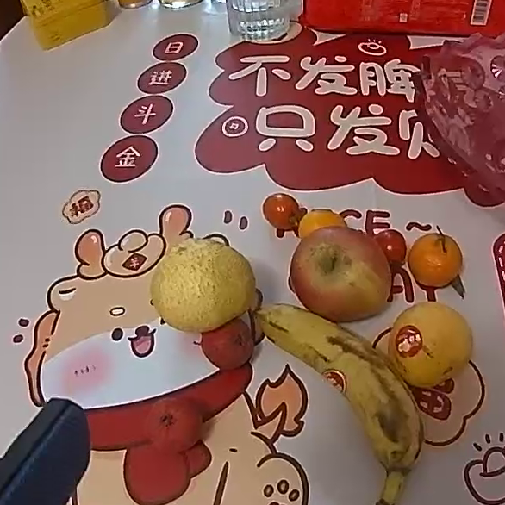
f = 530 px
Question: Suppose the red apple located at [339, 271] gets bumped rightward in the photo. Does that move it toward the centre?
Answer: no

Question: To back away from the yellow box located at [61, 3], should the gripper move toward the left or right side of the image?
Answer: right

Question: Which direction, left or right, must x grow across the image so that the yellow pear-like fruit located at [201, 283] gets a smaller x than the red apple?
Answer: right

